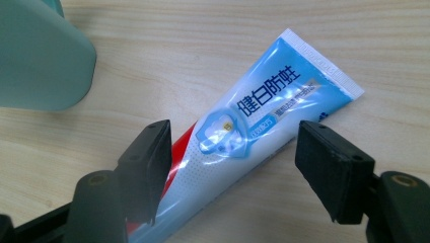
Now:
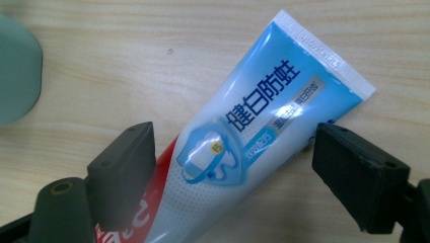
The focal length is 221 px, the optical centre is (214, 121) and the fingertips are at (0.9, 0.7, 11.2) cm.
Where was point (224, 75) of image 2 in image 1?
[239, 77]
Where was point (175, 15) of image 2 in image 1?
[203, 30]
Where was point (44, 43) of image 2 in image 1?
[98, 49]
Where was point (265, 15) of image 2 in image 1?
[274, 32]
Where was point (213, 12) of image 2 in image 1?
[233, 29]
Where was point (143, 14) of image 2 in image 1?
[178, 29]
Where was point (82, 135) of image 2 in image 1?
[120, 121]
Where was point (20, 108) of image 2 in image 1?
[73, 98]
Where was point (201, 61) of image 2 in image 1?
[221, 66]
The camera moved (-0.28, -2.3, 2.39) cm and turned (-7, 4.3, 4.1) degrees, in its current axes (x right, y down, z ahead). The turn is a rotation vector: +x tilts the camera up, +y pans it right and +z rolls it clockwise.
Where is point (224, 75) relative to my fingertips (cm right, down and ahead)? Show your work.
Match in image 1: (239, 77)
Lens distortion: small
Without the rotation = (239, 77) rotated by (7, -4.3, -4.1) degrees = (219, 47)
Shift in y = 47 - 75 = -28 px
Pixels from centre = 47 - 121 = -74 px
Depth = (focal length * move down - pixels from centre * move ahead) / shift = (221 * (-2.3) - (-74) * 2.39) / (-28) = (-508.3 - (-176.86)) / (-28) = -331.44 / (-28) = 11.8 cm
Right of the camera = (x - centre x) * depth / focal length = (224 - 214) * 11.8 / 221 = 0.5 cm
Down from the camera = (y - centre y) * depth / focal length = (75 - 121) * 11.8 / 221 = -2.5 cm
From the fingertips = (right, down, depth) - fingertips = (0.5, -2.5, 11.8) - (0.9, 0.7, 11.2) = (-0.4, -3.2, 0.6) cm
If I closed now, would that point be between the fingertips? no
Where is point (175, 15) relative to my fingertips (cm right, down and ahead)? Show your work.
Match in image 1: (203, 30)
Lens distortion: small
Without the rotation = (203, 30) rotated by (7, -4.3, -4.1) degrees = (177, -3)
Shift in y = -3 - 15 = -18 px
Pixels from centre = -3 - 121 = -124 px
Depth = (focal length * move down - pixels from centre * move ahead) / shift = (221 * (-2.3) - (-124) * 2.39) / (-18) = (-508.3 - (-296.36)) / (-18) = -211.94 / (-18) = 11.8 cm
Right of the camera = (x - centre x) * depth / focal length = (175 - 214) * 11.8 / 221 = -2.1 cm
Down from the camera = (y - centre y) * depth / focal length = (15 - 121) * 11.8 / 221 = -5.7 cm
From the fingertips = (right, down, depth) - fingertips = (-2.1, -5.7, 11.8) - (0.9, 0.7, 11.2) = (-3.0, -6.4, 0.6) cm
If I closed now, would that point be between the fingertips? no
